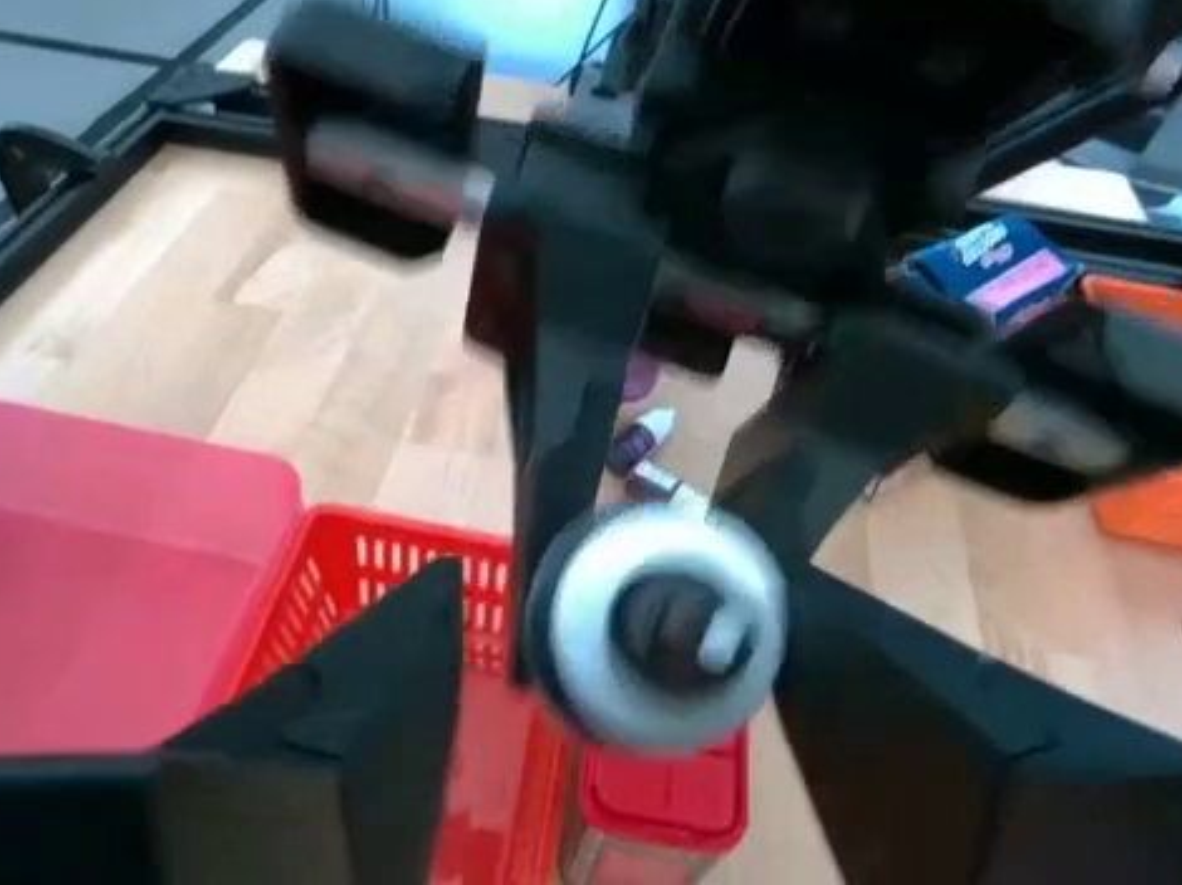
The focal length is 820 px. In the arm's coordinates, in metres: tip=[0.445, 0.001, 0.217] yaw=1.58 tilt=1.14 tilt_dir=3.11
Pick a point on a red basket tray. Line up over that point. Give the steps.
Red basket tray: at (358, 549)
Spot straight below the gripper: (604, 582)
Gap right in the picture ≈ -0.065 m
Gap up in the picture ≈ 0.131 m
Picture right, in the arm's axes = (cos(yaw), sin(yaw)) = (cos(1.58), sin(1.58)) = (-0.009, 1.000)
Picture up, in the arm's axes = (-sin(yaw), cos(yaw)) = (-1.000, -0.009)
Move = gap right * picture right + gap up * picture up = -0.065 * (-0.009, 1.000) + 0.131 * (-1.000, -0.009) = (-0.130, -0.066) m
Goal = tip + move = (0.445, 0.001) + (-0.130, -0.066) = (0.315, -0.065) m
Distance to move = sqrt((-0.130)^2 + (-0.066)^2) = 0.146 m
Already lined up (within 0.02 m)? 0.146 >= 0.02, so no
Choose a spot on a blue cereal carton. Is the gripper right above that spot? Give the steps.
Blue cereal carton: at (1002, 270)
Spot straight below the gripper: (604, 582)
Gap right in the picture ≈ 0.193 m
Gap up in the picture ≈ 0.225 m
Picture right, in the arm's axes = (cos(yaw), sin(yaw)) = (cos(1.58), sin(1.58)) = (-0.009, 1.000)
Picture up, in the arm's axes = (-sin(yaw), cos(yaw)) = (-1.000, -0.009)
Move = gap right * picture right + gap up * picture up = 0.193 * (-0.009, 1.000) + 0.225 * (-1.000, -0.009) = (-0.227, 0.191) m
Goal = tip + move = (0.445, 0.001) + (-0.227, 0.191) = (0.218, 0.192) m
Distance to move = sqrt((-0.227)^2 + 0.191^2) = 0.297 m
Lined up (within 0.02 m)? 0.297 >= 0.02, so no
